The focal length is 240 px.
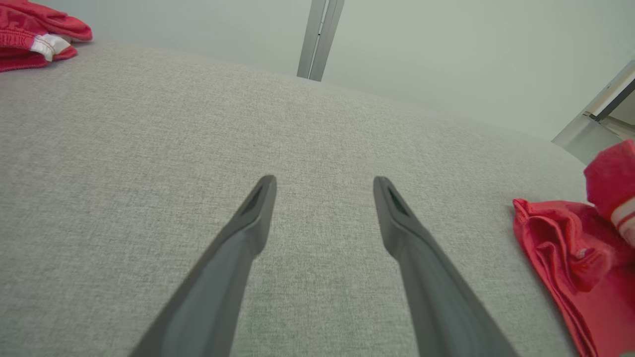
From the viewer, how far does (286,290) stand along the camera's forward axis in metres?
0.146

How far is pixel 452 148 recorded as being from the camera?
1.071 feet

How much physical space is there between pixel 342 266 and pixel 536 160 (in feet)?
1.411

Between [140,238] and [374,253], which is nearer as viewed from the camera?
[140,238]

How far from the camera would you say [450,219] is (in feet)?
0.729

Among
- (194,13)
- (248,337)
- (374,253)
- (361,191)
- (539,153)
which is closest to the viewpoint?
(248,337)

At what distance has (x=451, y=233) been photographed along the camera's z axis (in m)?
0.210

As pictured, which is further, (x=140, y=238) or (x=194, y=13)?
(x=194, y=13)

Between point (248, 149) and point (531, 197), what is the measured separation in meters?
0.343

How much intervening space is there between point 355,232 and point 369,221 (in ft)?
0.057

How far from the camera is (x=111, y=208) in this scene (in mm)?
151

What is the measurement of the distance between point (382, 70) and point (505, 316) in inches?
26.10

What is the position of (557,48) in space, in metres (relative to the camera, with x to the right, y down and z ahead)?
(0.716, -0.368, 0.679)

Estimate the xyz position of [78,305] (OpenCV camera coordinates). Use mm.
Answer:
(-122, 68, 115)

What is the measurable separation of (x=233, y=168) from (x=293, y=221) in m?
0.068

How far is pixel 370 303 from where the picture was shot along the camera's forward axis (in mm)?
154

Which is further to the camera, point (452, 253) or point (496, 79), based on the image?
point (496, 79)

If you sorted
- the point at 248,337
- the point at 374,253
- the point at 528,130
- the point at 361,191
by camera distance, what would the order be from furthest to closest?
the point at 528,130, the point at 361,191, the point at 374,253, the point at 248,337

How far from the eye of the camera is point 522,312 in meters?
0.178

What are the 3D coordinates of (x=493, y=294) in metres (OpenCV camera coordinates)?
(0.136, 0.095, 0.181)

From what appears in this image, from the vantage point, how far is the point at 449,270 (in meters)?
0.063

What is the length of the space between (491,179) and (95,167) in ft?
1.307

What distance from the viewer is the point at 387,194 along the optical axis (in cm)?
9.3
